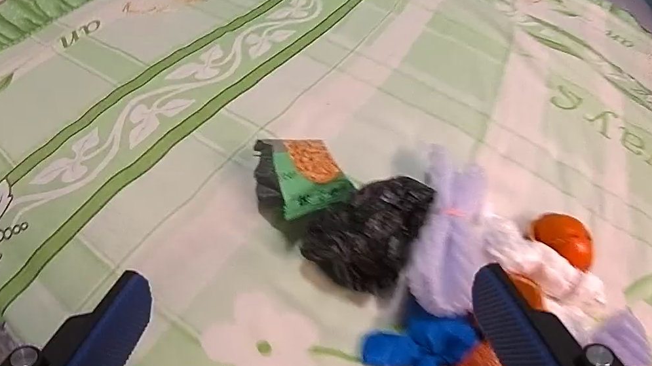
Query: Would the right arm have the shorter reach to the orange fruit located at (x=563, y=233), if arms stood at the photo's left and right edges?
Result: Yes.
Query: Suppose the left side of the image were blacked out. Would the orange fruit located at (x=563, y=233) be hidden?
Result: No.
